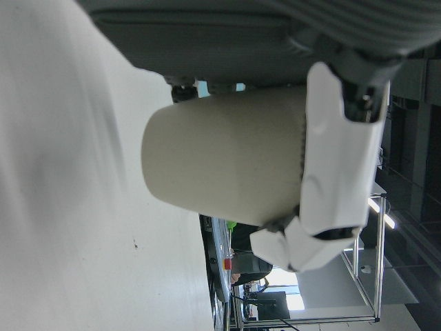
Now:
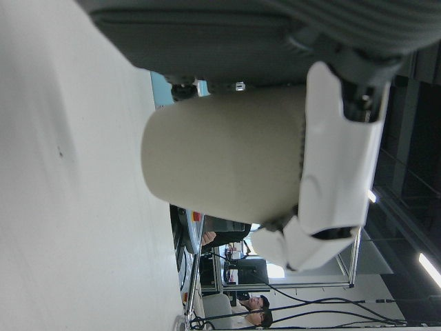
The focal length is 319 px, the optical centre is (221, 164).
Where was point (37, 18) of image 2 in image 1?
[118, 130]
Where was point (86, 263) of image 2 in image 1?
out of view
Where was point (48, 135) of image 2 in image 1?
[127, 233]
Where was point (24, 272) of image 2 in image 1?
out of view
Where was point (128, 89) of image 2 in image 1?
hidden
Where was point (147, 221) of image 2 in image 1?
[190, 283]
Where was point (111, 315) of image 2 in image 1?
out of view
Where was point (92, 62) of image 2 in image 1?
hidden
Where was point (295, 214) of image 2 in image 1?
on the gripper
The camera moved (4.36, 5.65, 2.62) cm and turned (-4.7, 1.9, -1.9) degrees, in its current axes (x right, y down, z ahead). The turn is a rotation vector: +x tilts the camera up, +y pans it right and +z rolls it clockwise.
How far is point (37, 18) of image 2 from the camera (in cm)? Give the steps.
Match in image 1: (118, 130)
Lens distortion: small
With the camera's turn undone = (118, 130) rotated by (4.7, -1.9, 1.9) degrees = (106, 99)
Shift in y = 99 - 18 = 81 px
Pixels from centre = 99 - 164 = -65 px
Depth = (focal length * move down - pixels from centre * move ahead) / shift = (319 * 5.65 - (-65) * 2.62) / 81 = (1802.35 - (-170.3)) / 81 = 1972.65 / 81 = 24.4 cm
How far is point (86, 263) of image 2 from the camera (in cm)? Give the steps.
Match in image 1: out of view, so can't triangulate
Depth ~ 30.0 cm
